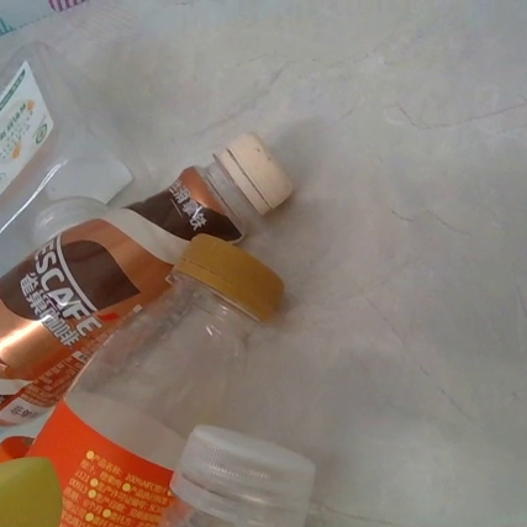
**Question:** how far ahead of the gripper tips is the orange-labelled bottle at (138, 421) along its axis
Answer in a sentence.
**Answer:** The forward offset of the orange-labelled bottle at (138, 421) from the gripper's fingertips along the gripper's pointing direction is 5.2 cm.

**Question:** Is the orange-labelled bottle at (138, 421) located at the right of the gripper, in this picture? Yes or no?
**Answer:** No.

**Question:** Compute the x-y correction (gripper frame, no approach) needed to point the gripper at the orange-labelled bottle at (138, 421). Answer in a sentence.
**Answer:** The in-plane displacement from the gripper axis to the orange-labelled bottle at (138, 421) amounts to 5.0 cm left and 3.0 cm down.

